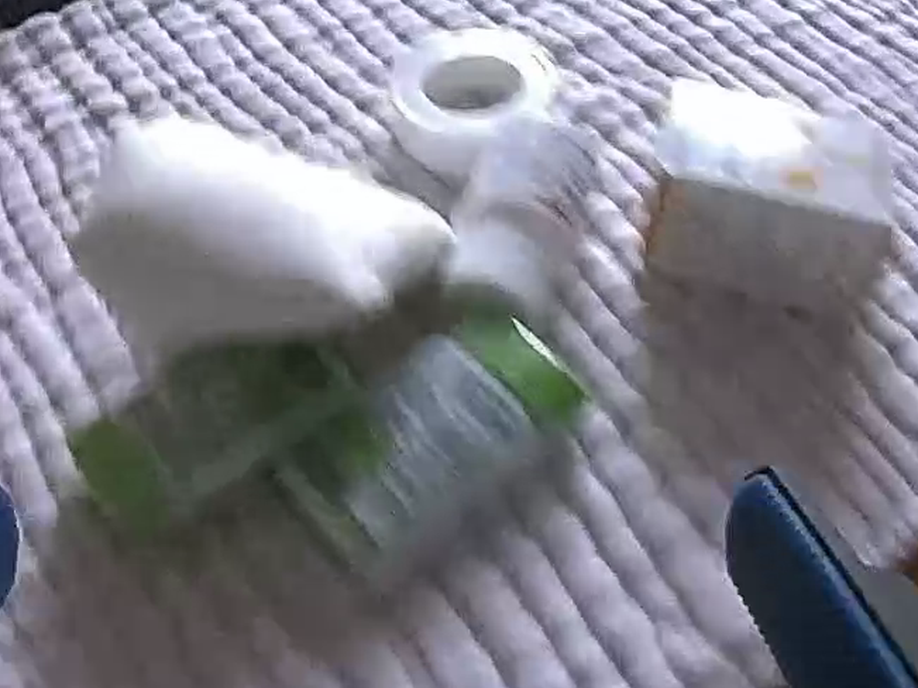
Operator: If the picture were flipped upside down, would the small white bottle at pixel (516,226) be above the tape roll?
Robot: yes
Operator: In pixel coordinates where y counts downward from the top row, which of the tape roll or the small white bottle at pixel (516,226) has the larger y value?
Robot: the small white bottle
